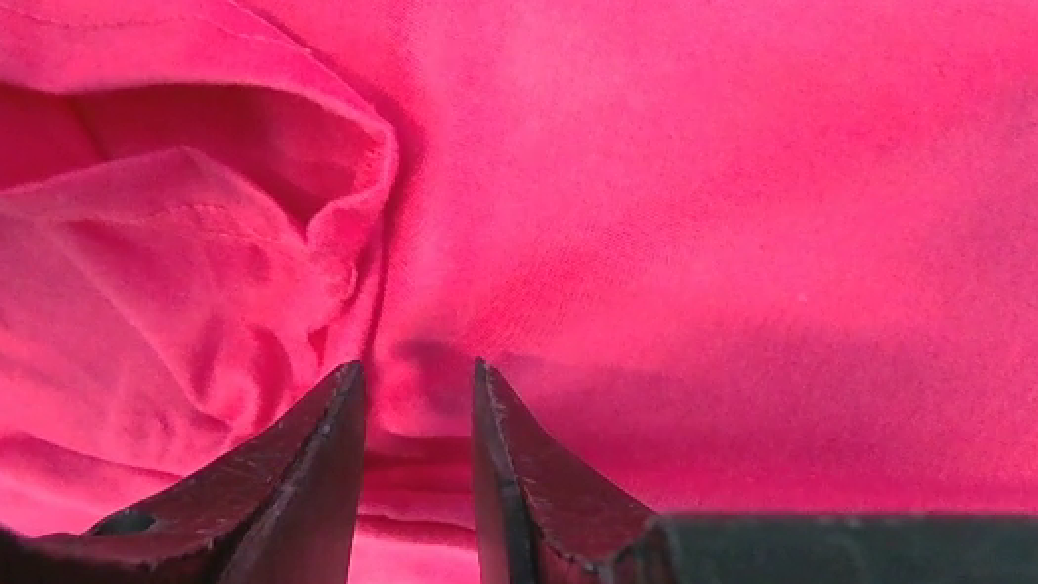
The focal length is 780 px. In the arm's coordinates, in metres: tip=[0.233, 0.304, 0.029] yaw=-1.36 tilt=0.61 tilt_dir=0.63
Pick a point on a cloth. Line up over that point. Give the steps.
Cloth: at (661, 115)
Where the gripper would land: (431, 363)
Gap right in the image ≈ 0.041 m
Gap up in the image ≈ 0.050 m
Image right, in the arm's axes = (cos(yaw), sin(yaw)) = (cos(-1.36), sin(-1.36)) = (0.209, -0.978)
Image up, in the arm's axes = (-sin(yaw), cos(yaw)) = (0.978, 0.209)
Move = gap right · image right + gap up · image up = 0.041 · (0.209, -0.978) + 0.050 · (0.978, 0.209) = (0.057, -0.030) m
Goal = tip + move = (0.233, 0.304) + (0.057, -0.030) = (0.290, 0.274) m
Distance to move = √(0.057² + (-0.030)²) = 0.064 m
Already lined up (within 0.02 m)? 0.064 ≥ 0.02, so no
